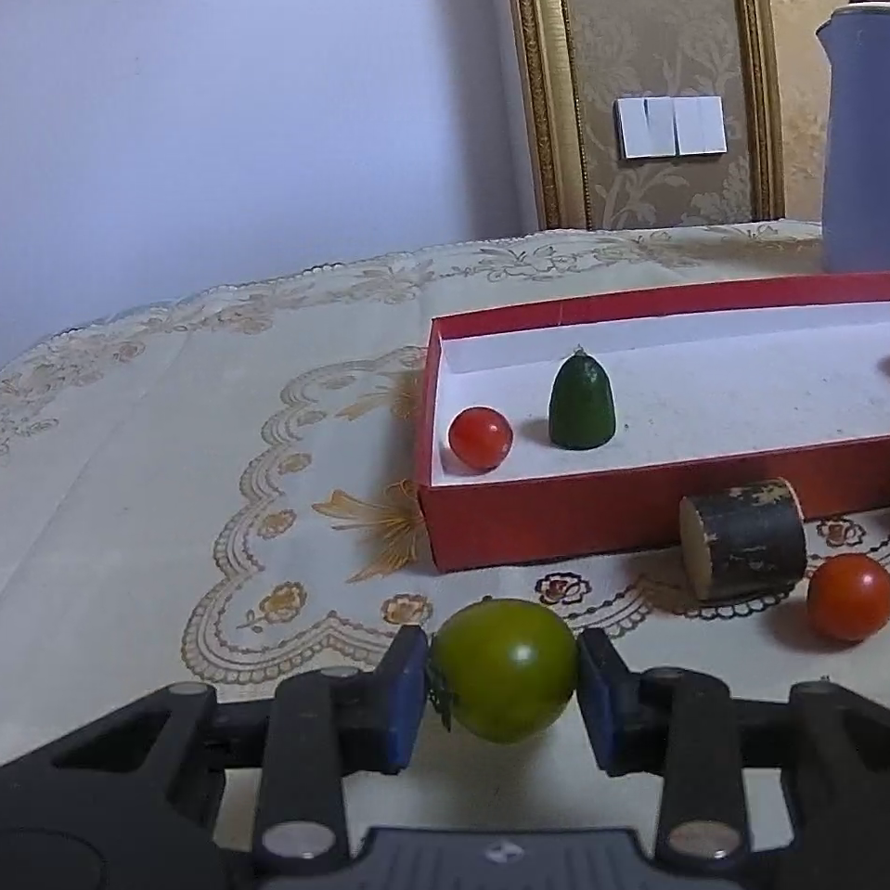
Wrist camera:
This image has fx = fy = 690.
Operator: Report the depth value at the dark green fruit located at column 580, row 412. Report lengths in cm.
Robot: 29.4 centimetres
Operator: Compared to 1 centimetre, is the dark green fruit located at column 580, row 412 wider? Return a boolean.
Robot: true
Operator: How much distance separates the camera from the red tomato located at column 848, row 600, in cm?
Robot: 18.0 centimetres
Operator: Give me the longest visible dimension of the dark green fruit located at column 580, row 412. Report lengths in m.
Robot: 0.043 metres
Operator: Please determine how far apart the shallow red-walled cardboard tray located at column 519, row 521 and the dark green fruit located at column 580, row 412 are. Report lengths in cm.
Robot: 8.2 centimetres
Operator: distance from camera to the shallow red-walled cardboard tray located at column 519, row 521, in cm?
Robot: 22.9 centimetres
